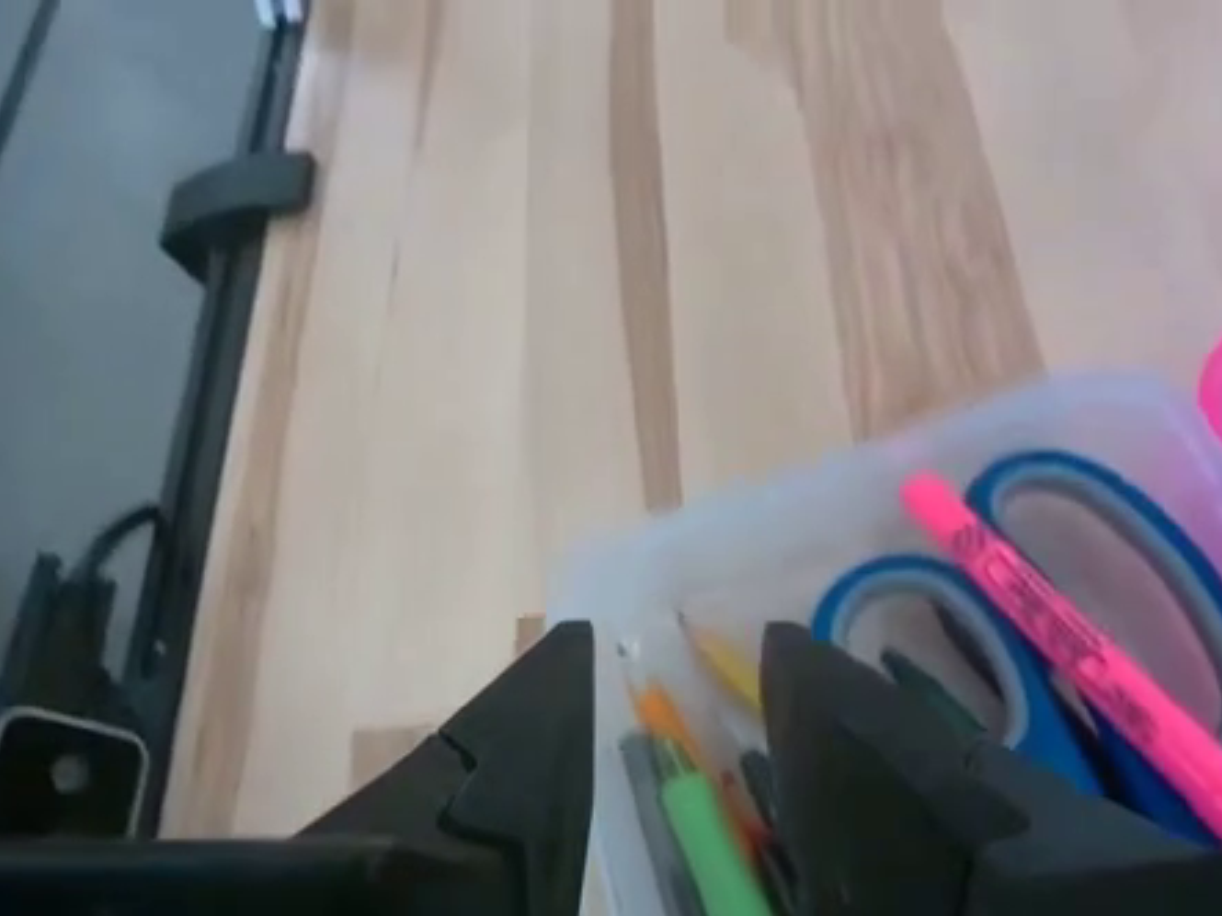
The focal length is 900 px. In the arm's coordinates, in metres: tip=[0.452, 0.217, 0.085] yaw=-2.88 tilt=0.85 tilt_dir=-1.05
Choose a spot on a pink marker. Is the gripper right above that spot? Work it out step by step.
Pink marker: pixel (1077, 663)
Where the gripper would land: (765, 782)
Error right in the image ≈ 0.061 m
Error up in the image ≈ 0.015 m
Image right, in the arm's axes = (cos(yaw), sin(yaw)) = (cos(-2.88), sin(-2.88)) = (-0.966, -0.259)
Image up, in the arm's axes = (-sin(yaw), cos(yaw)) = (0.259, -0.966)
Move = error right × image right + error up × image up = 0.061 × (-0.966, -0.259) + 0.015 × (0.259, -0.966) = (-0.055, -0.030) m
Target = tip + move = (0.452, 0.217) + (-0.055, -0.030) = (0.397, 0.187) m
Distance to move = √((-0.055)² + (-0.030)²) = 0.063 m
Lined up (within 0.02 m)? 0.063 ≥ 0.02, so no
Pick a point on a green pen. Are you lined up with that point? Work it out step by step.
Green pen: pixel (707, 856)
Where the gripper would land: (765, 782)
Error right in the image ≈ -0.011 m
Error up in the image ≈ -0.016 m
Image right, in the arm's axes = (cos(yaw), sin(yaw)) = (cos(-2.88), sin(-2.88)) = (-0.966, -0.259)
Image up, in the arm's axes = (-sin(yaw), cos(yaw)) = (0.259, -0.966)
Move = error right × image right + error up × image up = -0.011 × (-0.966, -0.259) + (-0.016) × (0.259, -0.966) = (0.006, 0.018) m
Target = tip + move = (0.452, 0.217) + (0.006, 0.018) = (0.458, 0.235) m
Distance to move = √(0.006² + 0.018²) = 0.019 m
Lined up (within 0.02 m)? 0.019 < 0.02, so yes
